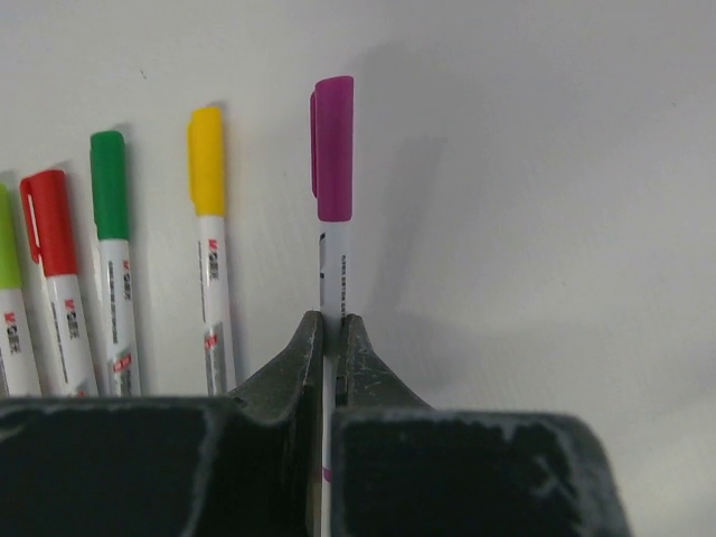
The real-world width of the purple pen cap at (331, 114) is close to 1 cm.
The photo places the yellow cap at (205, 128) at a depth of 17 cm.
A ruler laid along the yellow cap at (205, 128) would read about 4 cm.
The object referred to as the purple pen cap at (331, 114) is roughly 4 cm long.
